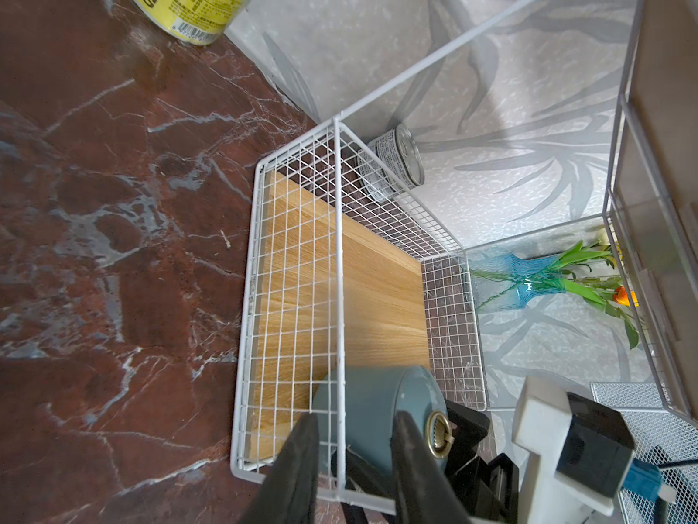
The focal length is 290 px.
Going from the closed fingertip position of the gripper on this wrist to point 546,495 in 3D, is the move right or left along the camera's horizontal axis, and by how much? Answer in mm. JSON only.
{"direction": "right", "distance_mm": 100}

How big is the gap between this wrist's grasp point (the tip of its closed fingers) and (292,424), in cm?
12.7

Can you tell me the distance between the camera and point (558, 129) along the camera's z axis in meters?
0.381

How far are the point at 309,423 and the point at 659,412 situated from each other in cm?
80.7

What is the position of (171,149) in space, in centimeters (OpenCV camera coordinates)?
(-10.9, -6.4, 18.3)

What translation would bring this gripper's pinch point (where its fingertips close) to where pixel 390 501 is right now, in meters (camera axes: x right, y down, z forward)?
(0.017, 0.053, 0.039)

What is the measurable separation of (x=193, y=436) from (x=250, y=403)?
0.033 metres

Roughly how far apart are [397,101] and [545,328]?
0.687 m

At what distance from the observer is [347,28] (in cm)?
26.8

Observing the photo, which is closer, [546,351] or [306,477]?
[306,477]

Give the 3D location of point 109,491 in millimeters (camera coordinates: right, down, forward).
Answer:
(-105, 95, 132)

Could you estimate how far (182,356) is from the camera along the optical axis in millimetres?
166

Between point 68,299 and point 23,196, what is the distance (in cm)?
4.4

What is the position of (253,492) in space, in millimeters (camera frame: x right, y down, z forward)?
(-59, 134, 184)

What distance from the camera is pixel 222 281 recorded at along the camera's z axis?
0.194 meters

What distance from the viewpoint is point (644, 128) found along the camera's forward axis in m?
0.171

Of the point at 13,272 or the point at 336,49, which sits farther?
the point at 336,49

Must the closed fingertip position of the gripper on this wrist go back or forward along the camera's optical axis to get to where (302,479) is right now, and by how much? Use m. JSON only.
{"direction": "back", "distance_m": 0.022}

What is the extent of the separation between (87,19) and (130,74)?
2.7 cm

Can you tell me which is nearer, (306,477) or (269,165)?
(306,477)

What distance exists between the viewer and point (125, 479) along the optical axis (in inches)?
5.38

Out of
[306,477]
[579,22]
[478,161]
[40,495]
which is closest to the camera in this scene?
[306,477]

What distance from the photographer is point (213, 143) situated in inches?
8.19

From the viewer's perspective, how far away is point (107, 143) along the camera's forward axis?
155 millimetres

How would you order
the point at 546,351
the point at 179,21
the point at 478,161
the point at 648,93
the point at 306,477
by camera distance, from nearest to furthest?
the point at 306,477 < the point at 648,93 < the point at 179,21 < the point at 478,161 < the point at 546,351

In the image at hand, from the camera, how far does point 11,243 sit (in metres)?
0.122

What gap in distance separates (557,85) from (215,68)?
35.3cm
